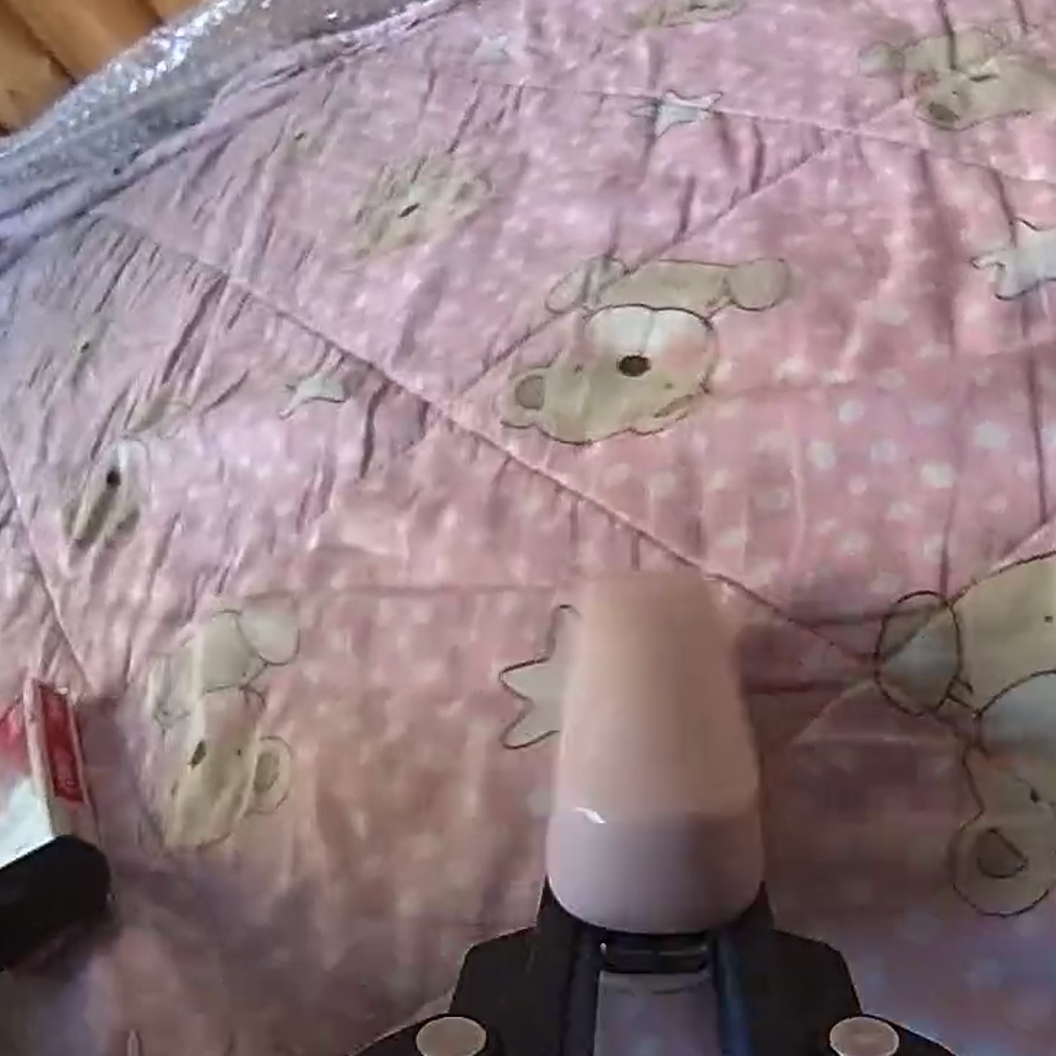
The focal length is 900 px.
Q: Can you tell how far the pink stapler seen at (654, 757) is from the camera?
A: around 0.100 meters
Q: Looking at the pink stapler seen at (654, 757), how wide is it?
A: around 0.024 meters
